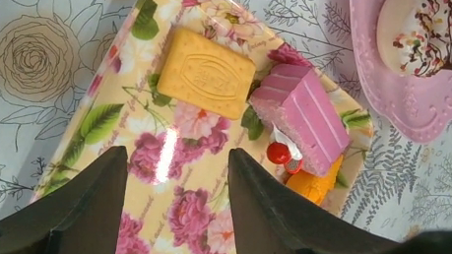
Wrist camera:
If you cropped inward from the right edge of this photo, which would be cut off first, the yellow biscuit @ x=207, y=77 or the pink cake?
the pink cake
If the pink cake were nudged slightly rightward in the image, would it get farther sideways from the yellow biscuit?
yes
